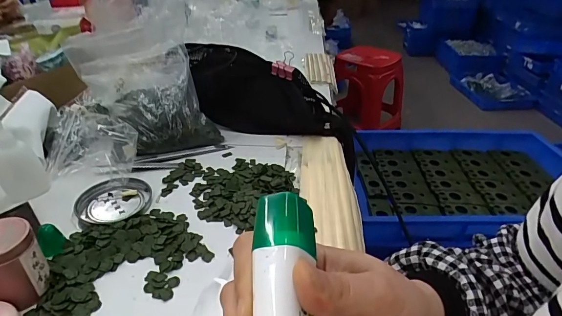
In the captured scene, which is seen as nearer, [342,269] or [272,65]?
[342,269]

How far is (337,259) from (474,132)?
0.976m

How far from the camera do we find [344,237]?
36.9 cm

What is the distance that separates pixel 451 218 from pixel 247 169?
1.450 feet

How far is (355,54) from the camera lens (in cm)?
201.8

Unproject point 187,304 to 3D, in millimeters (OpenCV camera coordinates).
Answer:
(-78, 123, 306)

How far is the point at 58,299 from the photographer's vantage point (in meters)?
0.301

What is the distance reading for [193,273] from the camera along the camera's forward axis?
335 millimetres

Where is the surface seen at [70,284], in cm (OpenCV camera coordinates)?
(-18.1, 10.9, 31.3)

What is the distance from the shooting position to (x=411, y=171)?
0.932 meters

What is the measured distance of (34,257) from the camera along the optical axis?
0.295 m

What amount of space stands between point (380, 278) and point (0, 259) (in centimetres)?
27.5

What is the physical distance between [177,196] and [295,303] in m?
0.306

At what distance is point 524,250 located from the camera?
12.05 inches

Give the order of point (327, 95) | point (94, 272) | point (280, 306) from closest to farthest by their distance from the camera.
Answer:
1. point (280, 306)
2. point (94, 272)
3. point (327, 95)

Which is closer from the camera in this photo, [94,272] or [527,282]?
[527,282]

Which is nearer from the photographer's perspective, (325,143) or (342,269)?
(342,269)

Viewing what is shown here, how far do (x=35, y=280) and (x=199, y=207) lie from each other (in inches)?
6.46

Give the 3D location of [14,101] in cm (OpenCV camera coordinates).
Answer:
(-36.0, -7.6, 49.1)

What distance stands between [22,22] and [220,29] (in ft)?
2.866

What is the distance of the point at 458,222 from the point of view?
69.7 cm

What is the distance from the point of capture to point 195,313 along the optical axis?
0.981ft

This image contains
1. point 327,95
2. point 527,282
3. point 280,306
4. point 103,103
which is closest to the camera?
point 280,306
